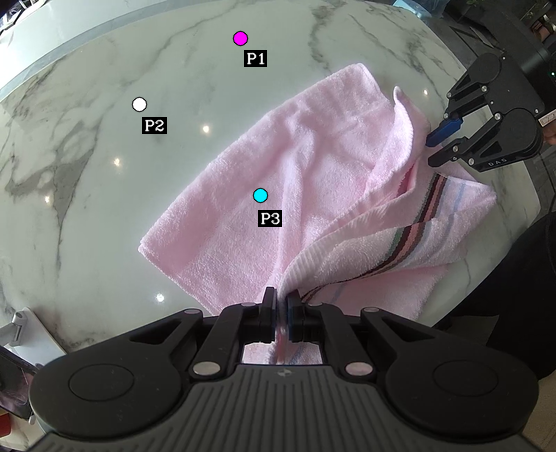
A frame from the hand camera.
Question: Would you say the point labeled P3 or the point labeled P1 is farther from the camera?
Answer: The point labeled P1.

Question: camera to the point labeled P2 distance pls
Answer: 23.8 cm.

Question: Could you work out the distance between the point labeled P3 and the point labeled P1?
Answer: 24.2 cm.

